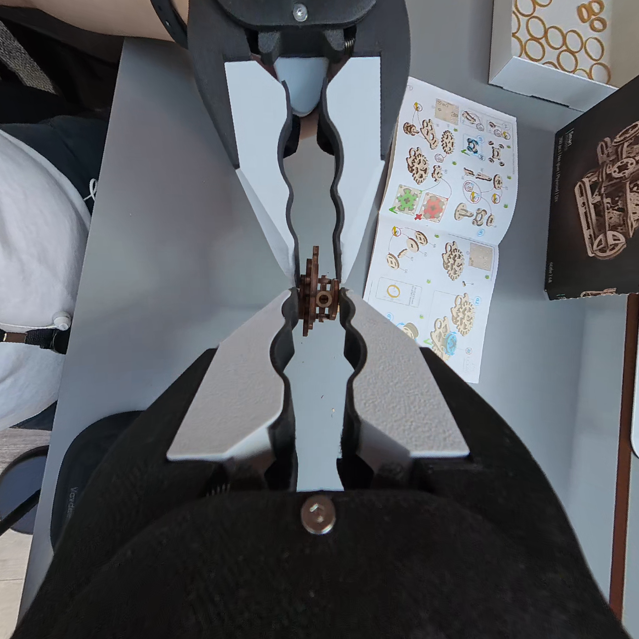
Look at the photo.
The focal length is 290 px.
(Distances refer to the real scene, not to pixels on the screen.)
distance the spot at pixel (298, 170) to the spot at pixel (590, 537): 51.5 cm
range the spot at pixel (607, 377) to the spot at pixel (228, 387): 44.8 cm
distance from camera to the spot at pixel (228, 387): 8.1 cm
